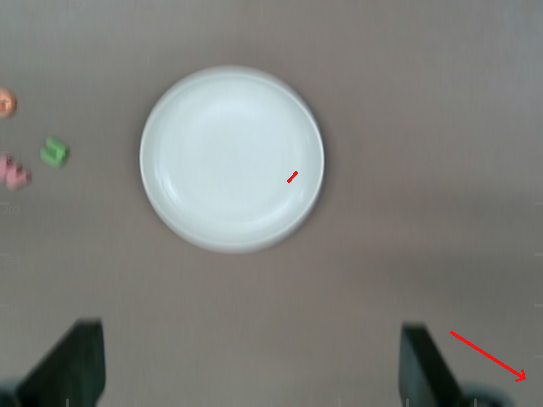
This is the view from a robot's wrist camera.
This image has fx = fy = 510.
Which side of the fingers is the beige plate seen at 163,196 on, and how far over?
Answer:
left: 12.7 cm
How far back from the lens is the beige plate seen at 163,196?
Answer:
approx. 56.4 cm
